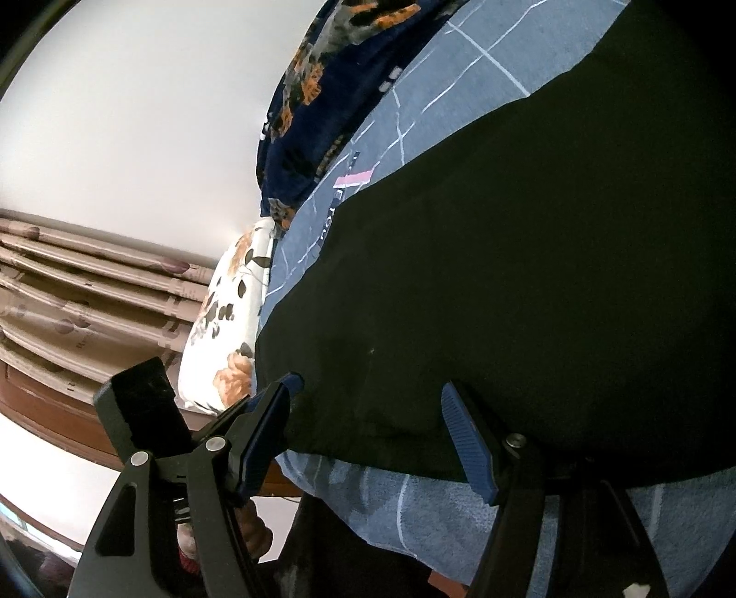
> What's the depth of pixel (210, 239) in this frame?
99.3cm.
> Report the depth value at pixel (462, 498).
9.9cm.
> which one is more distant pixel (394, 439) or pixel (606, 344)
Pixel (394, 439).
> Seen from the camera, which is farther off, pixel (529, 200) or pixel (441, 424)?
Pixel (441, 424).
